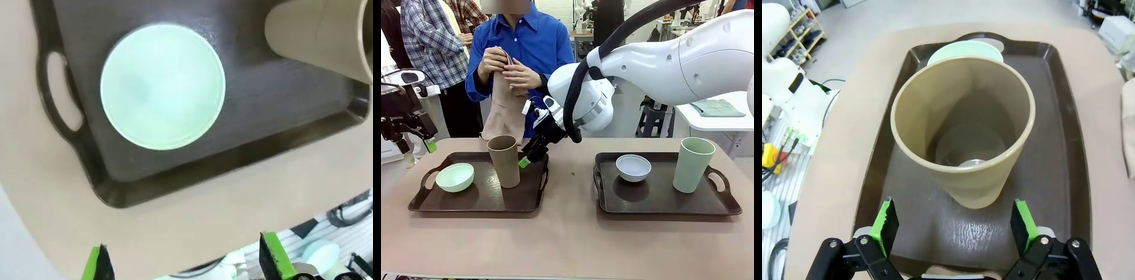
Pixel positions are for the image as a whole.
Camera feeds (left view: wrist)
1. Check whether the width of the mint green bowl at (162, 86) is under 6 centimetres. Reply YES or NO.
NO
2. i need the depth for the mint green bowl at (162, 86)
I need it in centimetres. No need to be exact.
27 centimetres
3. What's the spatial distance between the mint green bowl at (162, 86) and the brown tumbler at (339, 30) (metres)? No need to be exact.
0.17 metres
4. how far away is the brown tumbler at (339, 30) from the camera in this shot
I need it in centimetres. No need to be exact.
18 centimetres
